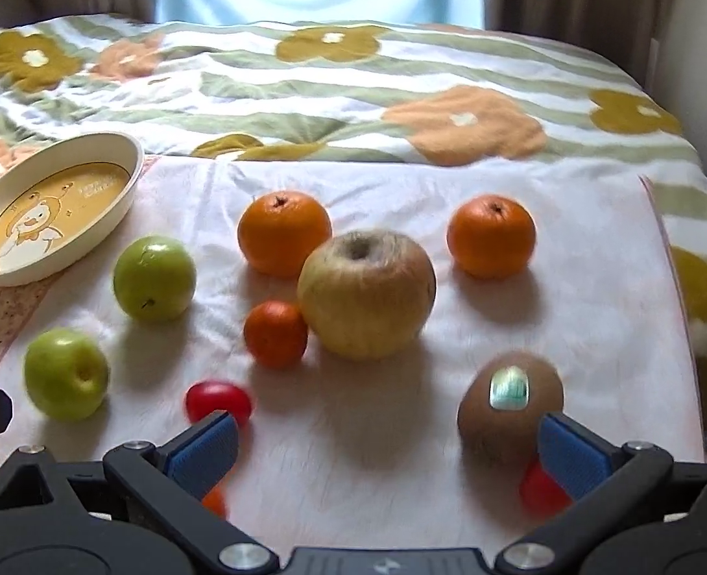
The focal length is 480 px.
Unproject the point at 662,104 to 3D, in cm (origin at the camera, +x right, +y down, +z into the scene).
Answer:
(85.4, -52.4, 108.1)

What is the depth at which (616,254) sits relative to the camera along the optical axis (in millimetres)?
308

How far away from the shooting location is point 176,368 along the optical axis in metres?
0.27

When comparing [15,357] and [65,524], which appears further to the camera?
[15,357]

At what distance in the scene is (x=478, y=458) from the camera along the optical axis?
0.730ft

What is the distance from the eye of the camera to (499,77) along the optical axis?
924mm

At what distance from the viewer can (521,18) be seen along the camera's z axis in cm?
124.8

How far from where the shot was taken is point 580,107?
0.85 metres

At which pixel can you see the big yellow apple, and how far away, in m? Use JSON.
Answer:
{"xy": [367, 293], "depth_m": 0.234}

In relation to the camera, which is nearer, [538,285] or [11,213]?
[538,285]

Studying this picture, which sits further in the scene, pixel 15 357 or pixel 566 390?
pixel 15 357

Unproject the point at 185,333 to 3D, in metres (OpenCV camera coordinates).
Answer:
(-0.104, 0.028, 0.285)

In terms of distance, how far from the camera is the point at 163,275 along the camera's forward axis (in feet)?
0.88

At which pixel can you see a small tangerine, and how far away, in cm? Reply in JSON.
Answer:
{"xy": [276, 333], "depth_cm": 25.3}

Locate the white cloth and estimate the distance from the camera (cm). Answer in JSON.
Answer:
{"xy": [573, 305], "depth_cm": 28.3}

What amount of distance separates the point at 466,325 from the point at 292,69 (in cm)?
88.4

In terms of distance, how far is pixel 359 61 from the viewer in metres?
0.97

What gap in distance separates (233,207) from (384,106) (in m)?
0.58

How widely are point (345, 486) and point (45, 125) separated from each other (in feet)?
3.74

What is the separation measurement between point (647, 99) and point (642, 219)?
0.79m

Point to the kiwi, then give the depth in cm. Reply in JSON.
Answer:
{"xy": [510, 415], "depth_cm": 20.3}

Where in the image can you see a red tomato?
(218, 401)
